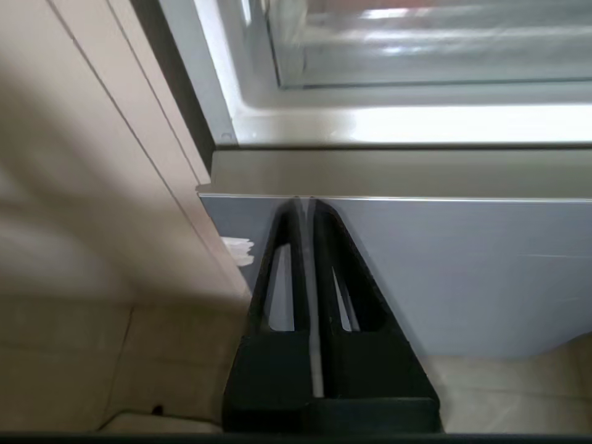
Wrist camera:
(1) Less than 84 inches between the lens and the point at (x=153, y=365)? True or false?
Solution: true
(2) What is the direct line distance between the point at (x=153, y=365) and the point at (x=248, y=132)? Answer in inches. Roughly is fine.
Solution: Straight-line distance, the point at (x=153, y=365) to the point at (x=248, y=132): 34 inches.
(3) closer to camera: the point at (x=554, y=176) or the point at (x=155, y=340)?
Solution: Weighing the point at (x=554, y=176) against the point at (x=155, y=340) for camera distance, the nearer is the point at (x=554, y=176).
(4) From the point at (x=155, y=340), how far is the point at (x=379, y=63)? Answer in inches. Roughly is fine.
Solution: The distance separating the point at (x=155, y=340) and the point at (x=379, y=63) is roughly 38 inches.
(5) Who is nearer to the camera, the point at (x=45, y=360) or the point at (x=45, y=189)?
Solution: Comparing how far the point at (x=45, y=360) and the point at (x=45, y=189) are from the camera, the nearer is the point at (x=45, y=189).
